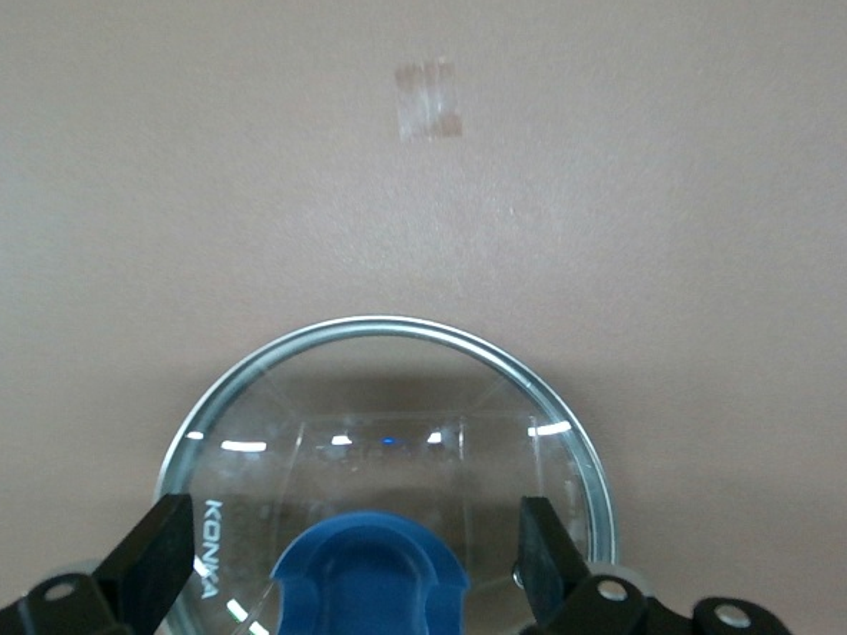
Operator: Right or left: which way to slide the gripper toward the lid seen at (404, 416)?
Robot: Right
